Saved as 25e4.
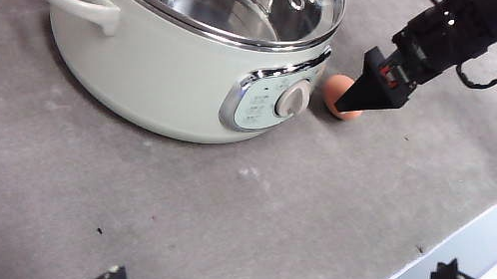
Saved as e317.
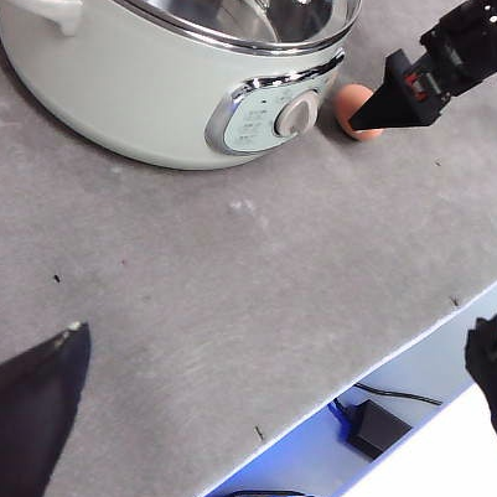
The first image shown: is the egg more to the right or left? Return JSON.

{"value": "right"}

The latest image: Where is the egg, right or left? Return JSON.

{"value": "right"}

